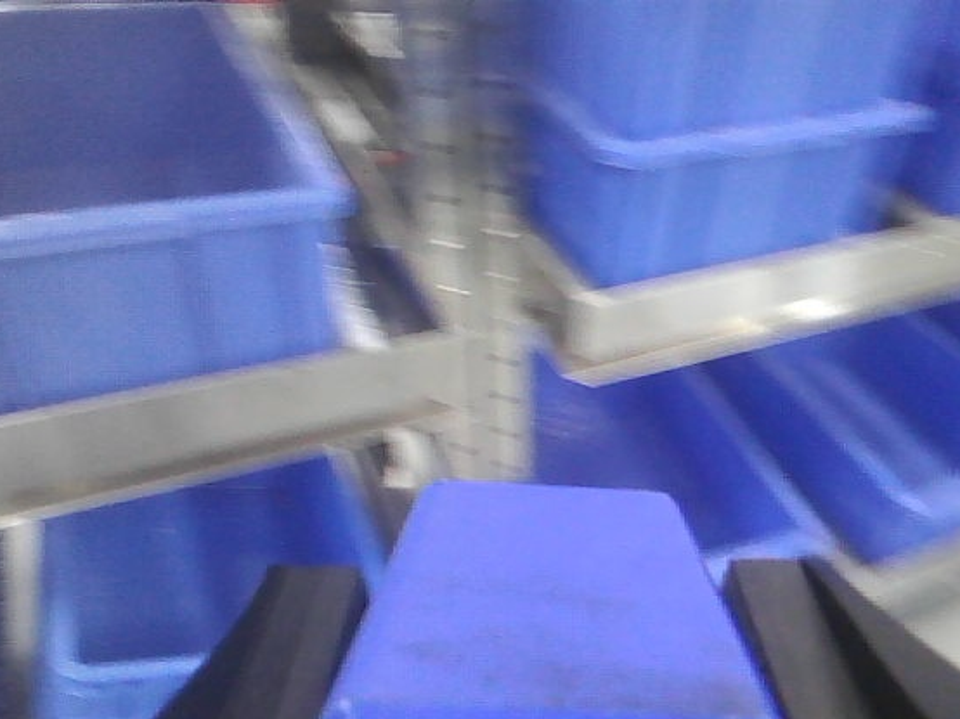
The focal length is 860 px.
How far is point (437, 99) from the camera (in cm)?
64.5
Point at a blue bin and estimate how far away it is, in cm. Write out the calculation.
Location: (550, 674)
Endpoints: (349, 657), (747, 657)
Size in pixels = 747 - 349 = 398 px
Real size ≈ 4.2 cm
Depth = focal length * real size / size in pixels = 860 * 4.2 / 398 = 9.1 cm
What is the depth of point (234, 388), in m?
0.727
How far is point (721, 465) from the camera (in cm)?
139.9
